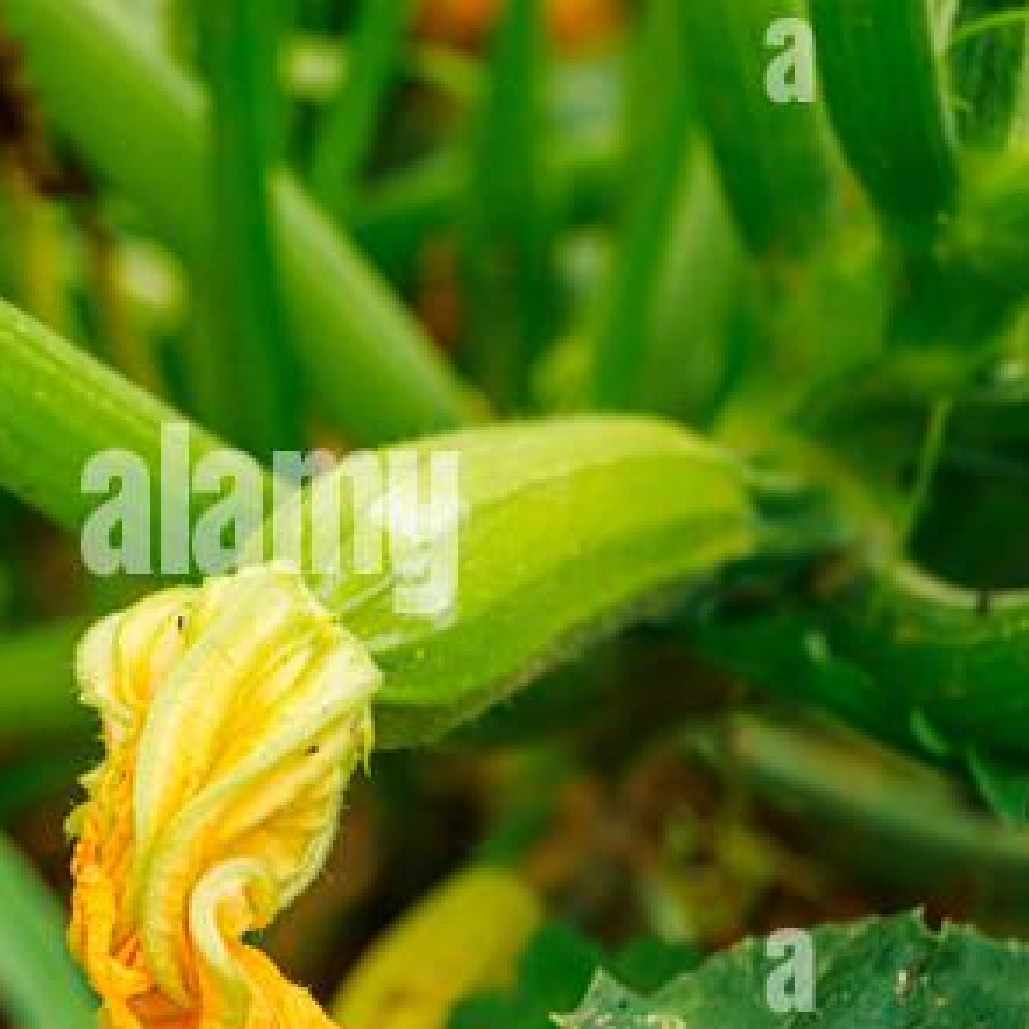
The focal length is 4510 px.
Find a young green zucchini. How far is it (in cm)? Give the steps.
Location: (505, 551)
Opposite edges: (327, 600), (743, 488)
Span in the image = √((743 − 327)² + (600 − 488)²) = 431 px
Real span ≈ 9.0 cm
Distance from the camera = focal length × real span / span in the image = 4510 × 9.0 / 431 = 94.2 cm
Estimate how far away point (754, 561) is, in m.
1.05
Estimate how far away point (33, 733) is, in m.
1.26
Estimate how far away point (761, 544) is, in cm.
104.9
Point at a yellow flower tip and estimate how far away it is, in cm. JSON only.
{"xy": [211, 803], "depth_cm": 82.7}
